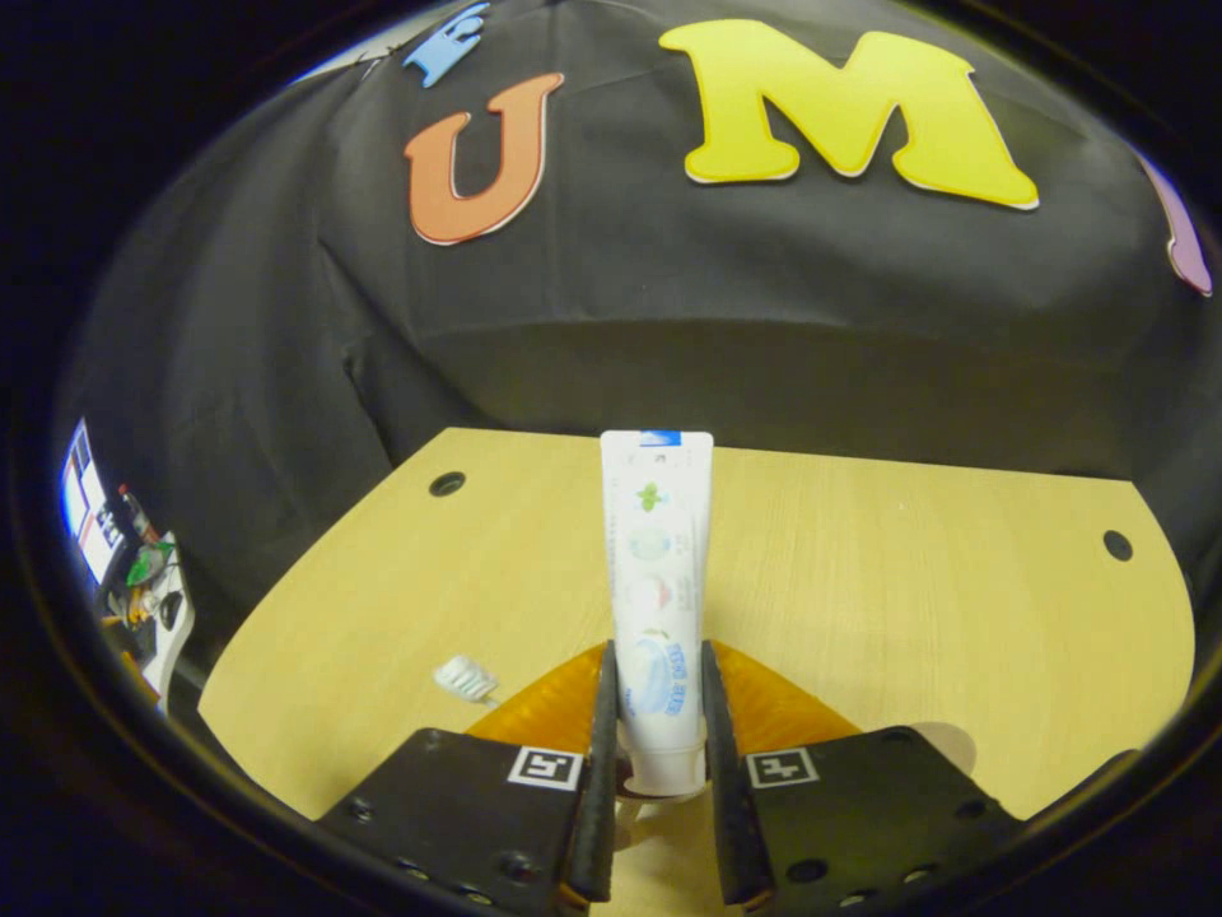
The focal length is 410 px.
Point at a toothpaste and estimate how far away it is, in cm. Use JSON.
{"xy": [657, 599], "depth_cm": 11.6}
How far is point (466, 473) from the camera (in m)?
0.484
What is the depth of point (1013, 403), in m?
0.320
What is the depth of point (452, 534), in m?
0.386
